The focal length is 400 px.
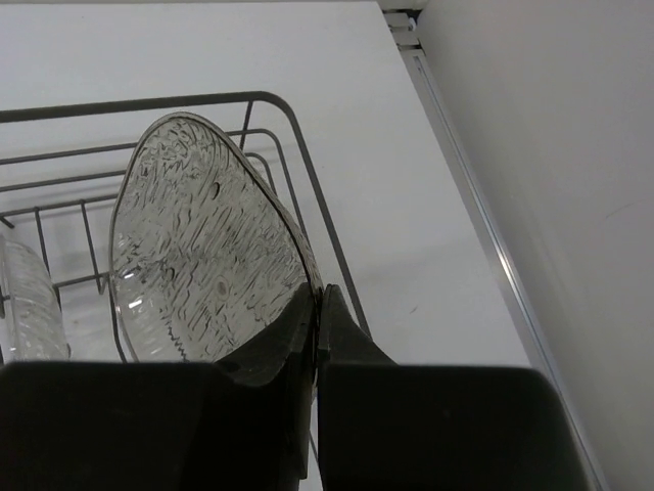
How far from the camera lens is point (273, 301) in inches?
6.11

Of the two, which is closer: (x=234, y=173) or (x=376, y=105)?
(x=234, y=173)

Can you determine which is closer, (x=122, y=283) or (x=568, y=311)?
(x=122, y=283)

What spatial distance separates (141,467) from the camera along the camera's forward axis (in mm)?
28

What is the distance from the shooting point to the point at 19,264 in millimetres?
209

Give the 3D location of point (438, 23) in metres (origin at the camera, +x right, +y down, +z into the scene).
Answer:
(0.138, -0.294, 0.533)

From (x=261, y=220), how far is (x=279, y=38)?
360 millimetres

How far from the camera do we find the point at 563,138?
41.9 cm

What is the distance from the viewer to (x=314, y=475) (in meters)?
0.075

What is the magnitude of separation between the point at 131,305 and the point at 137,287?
10 millimetres

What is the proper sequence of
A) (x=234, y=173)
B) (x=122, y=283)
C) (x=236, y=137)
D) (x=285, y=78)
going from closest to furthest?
1. (x=234, y=173)
2. (x=122, y=283)
3. (x=236, y=137)
4. (x=285, y=78)

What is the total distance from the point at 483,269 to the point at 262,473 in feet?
1.386

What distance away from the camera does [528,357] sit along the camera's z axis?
1.461ft

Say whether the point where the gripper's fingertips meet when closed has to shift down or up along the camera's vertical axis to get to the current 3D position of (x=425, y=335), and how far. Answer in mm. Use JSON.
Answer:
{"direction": "down", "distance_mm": 72}

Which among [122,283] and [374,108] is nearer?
[122,283]

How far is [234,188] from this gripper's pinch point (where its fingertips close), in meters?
0.054

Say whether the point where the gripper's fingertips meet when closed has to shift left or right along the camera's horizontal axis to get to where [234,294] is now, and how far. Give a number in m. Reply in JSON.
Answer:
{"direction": "left", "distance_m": 0.037}

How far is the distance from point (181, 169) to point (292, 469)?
0.137 metres

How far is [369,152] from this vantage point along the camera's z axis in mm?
436

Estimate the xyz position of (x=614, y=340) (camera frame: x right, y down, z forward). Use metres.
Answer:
(0.293, 0.102, 0.416)

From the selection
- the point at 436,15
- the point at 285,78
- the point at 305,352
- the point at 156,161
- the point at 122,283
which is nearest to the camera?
the point at 305,352

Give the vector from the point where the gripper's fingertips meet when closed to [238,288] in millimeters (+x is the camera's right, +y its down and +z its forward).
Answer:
(-35, 0, 18)

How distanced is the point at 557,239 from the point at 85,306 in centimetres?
47.0

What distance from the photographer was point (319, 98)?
43.5 cm

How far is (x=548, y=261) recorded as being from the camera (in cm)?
46.6

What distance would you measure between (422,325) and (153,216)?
287mm

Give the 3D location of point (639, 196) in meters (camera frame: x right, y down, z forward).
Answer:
(0.282, -0.042, 0.368)
